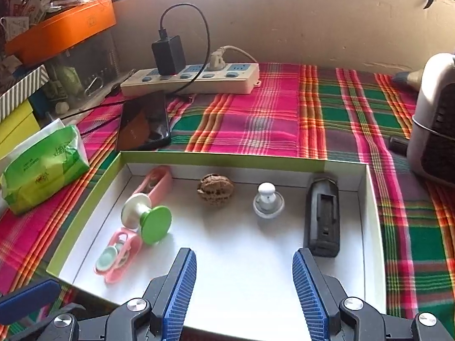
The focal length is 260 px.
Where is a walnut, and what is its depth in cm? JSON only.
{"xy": [215, 188], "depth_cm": 21.3}
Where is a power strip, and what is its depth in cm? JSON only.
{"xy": [230, 84], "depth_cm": 37.3}
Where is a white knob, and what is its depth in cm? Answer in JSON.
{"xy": [268, 200], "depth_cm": 20.3}
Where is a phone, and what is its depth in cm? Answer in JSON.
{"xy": [145, 122], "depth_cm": 33.3}
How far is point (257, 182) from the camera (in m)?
0.240
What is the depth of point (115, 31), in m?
0.490
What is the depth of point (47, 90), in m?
0.441
